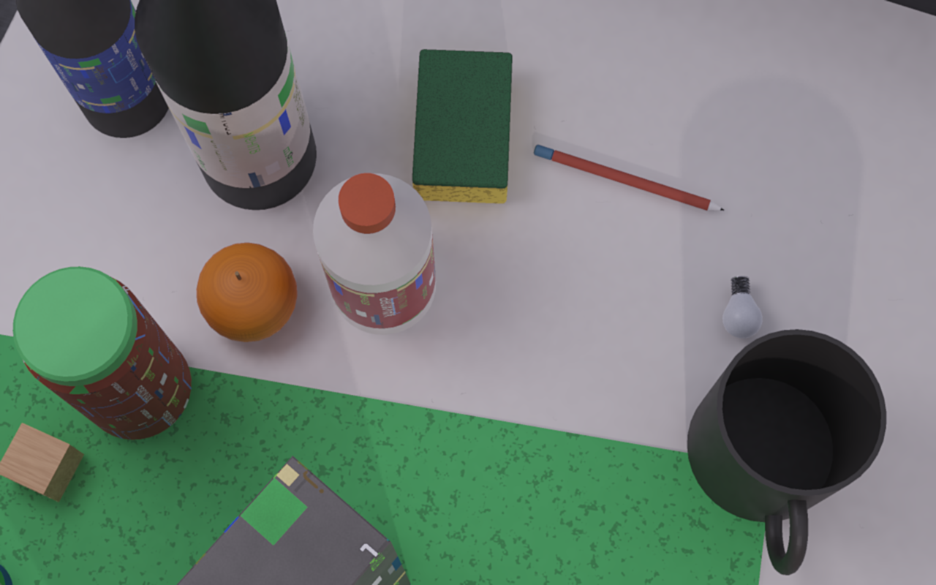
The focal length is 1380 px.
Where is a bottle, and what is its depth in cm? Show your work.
Position in the image: (376, 252)
Edges: (324, 271), (431, 235)
Apparent size = √((431 − 324)² + (271 − 235)²) = 113 px
Physical size ≈ 6.3 cm
Depth = focal length × physical size ÷ apparent size = 1380 × 6.3 ÷ 113 = 76.9 cm
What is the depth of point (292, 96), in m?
0.791
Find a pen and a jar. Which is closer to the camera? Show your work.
Pen: pixel (625, 178), depth ≈ 89.0 cm
Jar: pixel (102, 352), depth ≈ 70.6 cm
Comparison: 70.6 < 89.0
Closer: jar
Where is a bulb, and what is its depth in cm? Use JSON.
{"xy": [741, 310], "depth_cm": 84.7}
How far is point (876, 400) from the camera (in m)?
0.749
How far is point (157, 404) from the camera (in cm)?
79.6
